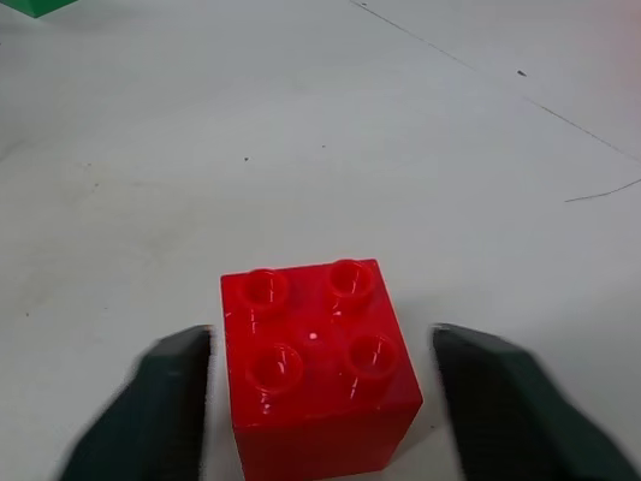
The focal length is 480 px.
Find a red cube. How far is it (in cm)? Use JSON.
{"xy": [325, 391], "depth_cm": 8.5}
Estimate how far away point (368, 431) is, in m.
0.090
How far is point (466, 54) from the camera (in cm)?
21.6
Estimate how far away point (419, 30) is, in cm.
22.8
